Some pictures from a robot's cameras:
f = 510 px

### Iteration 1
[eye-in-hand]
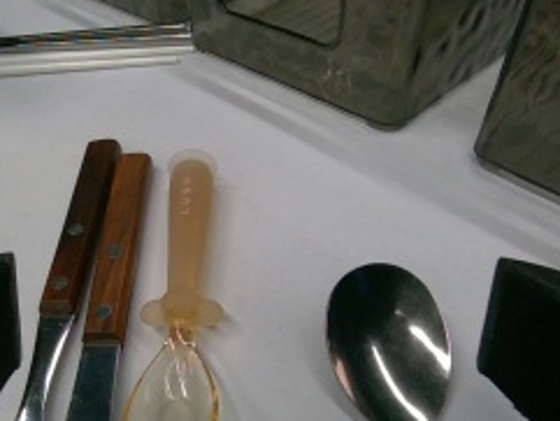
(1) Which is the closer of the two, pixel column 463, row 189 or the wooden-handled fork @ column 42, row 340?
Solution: The wooden-handled fork @ column 42, row 340.

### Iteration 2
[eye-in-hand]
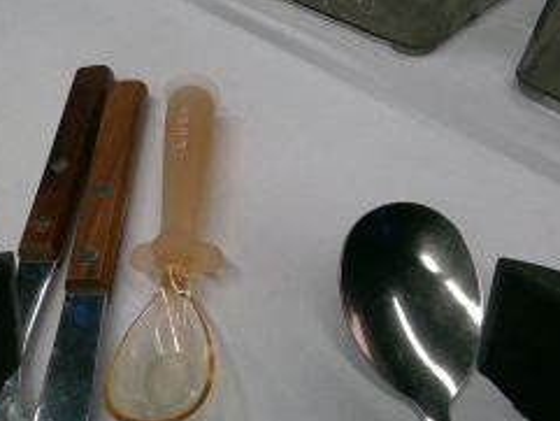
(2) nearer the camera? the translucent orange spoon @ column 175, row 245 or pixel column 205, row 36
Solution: The translucent orange spoon @ column 175, row 245.
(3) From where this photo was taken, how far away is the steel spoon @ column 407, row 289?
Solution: 13.0 centimetres.
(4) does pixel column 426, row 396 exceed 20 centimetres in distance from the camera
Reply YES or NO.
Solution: NO.
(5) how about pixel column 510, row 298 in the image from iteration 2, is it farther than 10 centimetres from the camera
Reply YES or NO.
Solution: NO.
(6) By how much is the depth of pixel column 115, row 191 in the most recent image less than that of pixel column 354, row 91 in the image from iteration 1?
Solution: 8.7 centimetres.
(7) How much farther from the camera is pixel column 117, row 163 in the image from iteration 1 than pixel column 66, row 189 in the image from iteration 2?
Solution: 5.5 centimetres.
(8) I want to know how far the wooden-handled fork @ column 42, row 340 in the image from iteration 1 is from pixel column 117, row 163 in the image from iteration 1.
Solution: 8.7 centimetres.
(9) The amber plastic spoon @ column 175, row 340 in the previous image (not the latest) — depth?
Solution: 15.6 centimetres.
